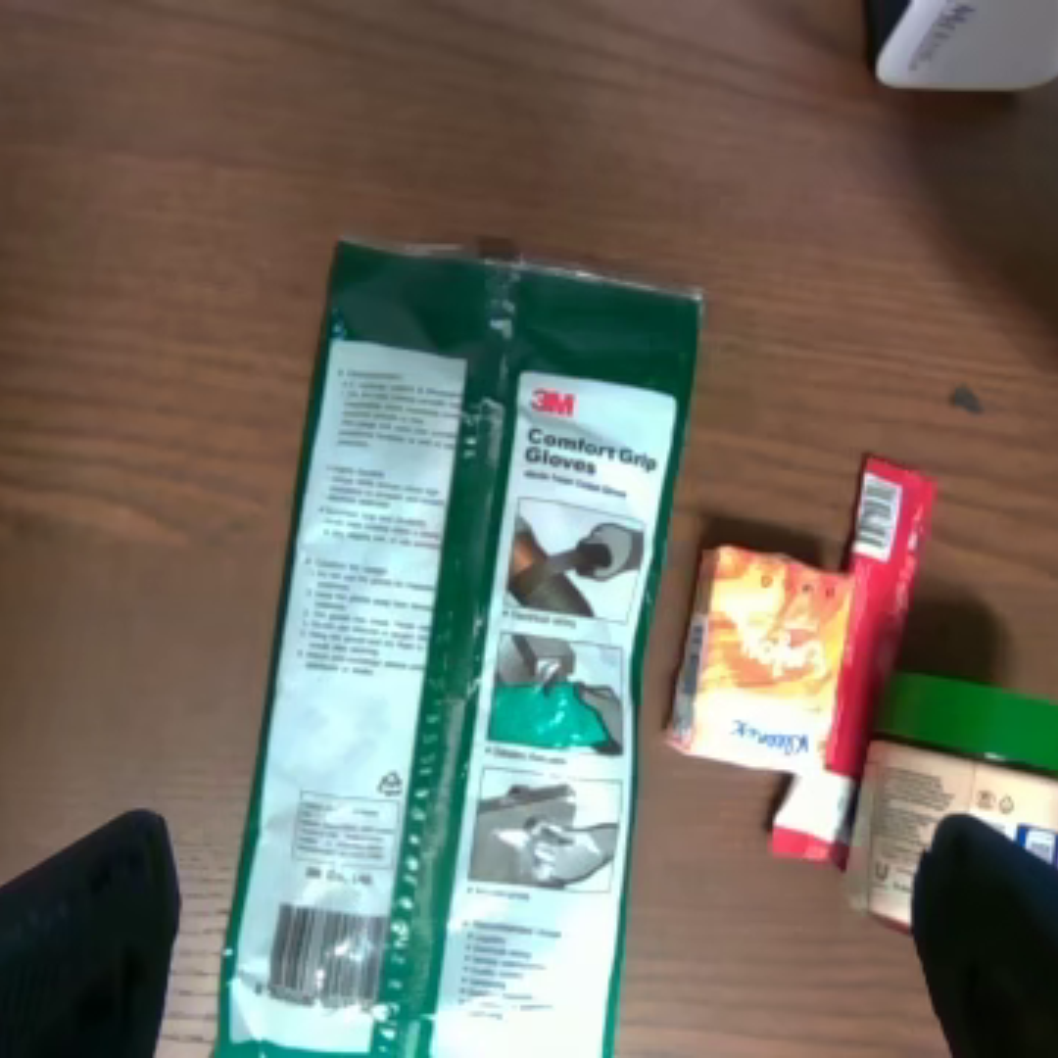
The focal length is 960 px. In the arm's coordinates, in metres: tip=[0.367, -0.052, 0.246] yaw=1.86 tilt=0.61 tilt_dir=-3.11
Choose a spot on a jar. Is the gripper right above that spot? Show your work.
Jar: pixel (974, 753)
Going straight down, the gripper lands at: (412, 719)
Offset right in the picture ≈ 0.180 m
Offset up in the picture ≈ -0.008 m
Picture right, in the arm's axes = (cos(yaw), sin(yaw)) = (cos(1.86), sin(1.86)) = (-0.285, 0.958)
Picture up, in the arm's axes = (-sin(yaw), cos(yaw)) = (-0.958, -0.285)
Move = offset right · picture right + offset up · picture up = 0.180 · (-0.285, 0.958) + (-0.008) · (-0.958, -0.285) = (-0.044, 0.175) m
New position = tip + move = (0.367, -0.052) + (-0.044, 0.175) = (0.323, 0.123) m
Length of the move = √((-0.044)² + 0.175²) = 0.180 m
Lined up (within 0.02 m)? 0.180 ≥ 0.02, so no
